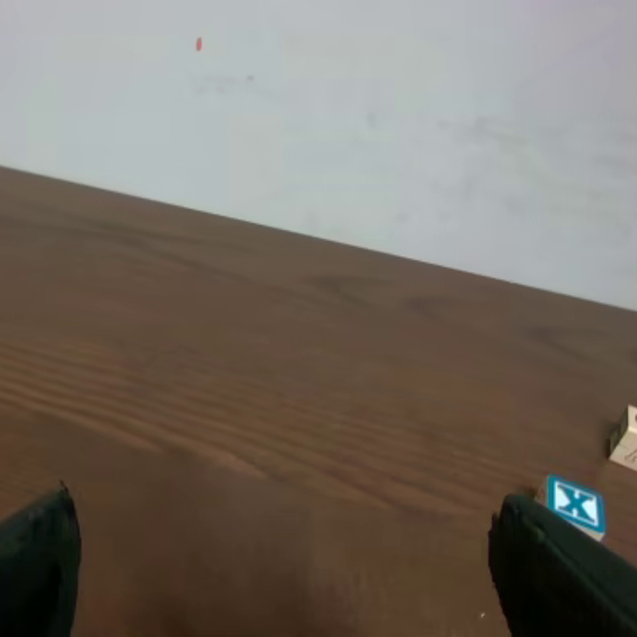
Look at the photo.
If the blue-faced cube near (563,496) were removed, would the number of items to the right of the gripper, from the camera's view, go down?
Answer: yes
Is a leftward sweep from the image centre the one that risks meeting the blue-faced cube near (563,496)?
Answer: no
